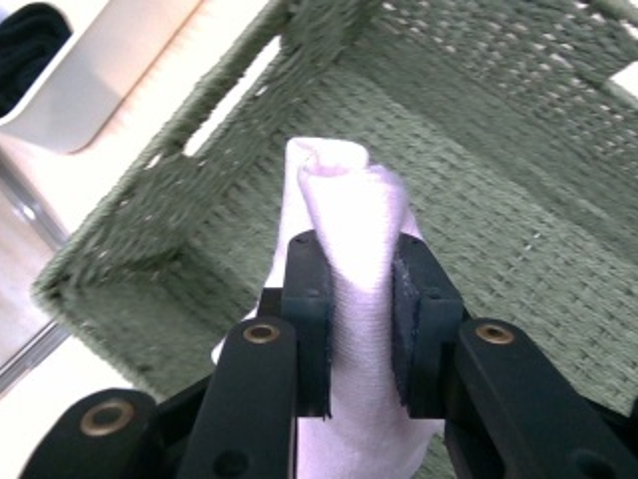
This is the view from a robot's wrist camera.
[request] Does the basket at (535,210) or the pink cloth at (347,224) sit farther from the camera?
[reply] basket
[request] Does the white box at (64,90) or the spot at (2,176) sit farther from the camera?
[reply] spot at (2,176)
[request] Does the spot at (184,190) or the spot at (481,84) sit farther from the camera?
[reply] spot at (481,84)
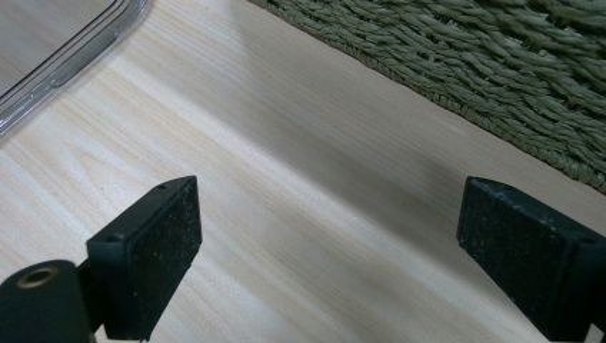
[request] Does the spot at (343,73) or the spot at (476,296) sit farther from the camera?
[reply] spot at (343,73)
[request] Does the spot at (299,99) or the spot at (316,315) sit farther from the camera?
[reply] spot at (299,99)
